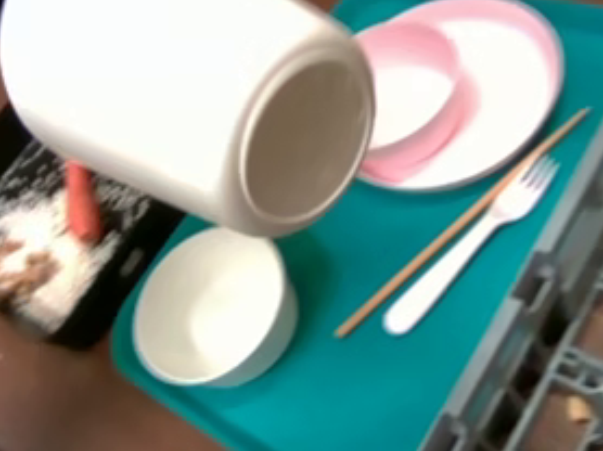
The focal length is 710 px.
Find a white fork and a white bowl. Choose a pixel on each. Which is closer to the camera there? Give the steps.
White fork: at (519, 196), depth ≈ 48.6 cm
White bowl: at (215, 304), depth ≈ 54.4 cm
Compare the depths: 48.6 < 54.4
Closer to the camera: white fork
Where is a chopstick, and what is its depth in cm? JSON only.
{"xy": [558, 135], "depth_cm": 50.1}
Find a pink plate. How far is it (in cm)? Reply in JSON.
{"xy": [504, 37], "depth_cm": 54.7}
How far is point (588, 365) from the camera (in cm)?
40.8
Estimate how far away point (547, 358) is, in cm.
41.2
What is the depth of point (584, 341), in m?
0.428
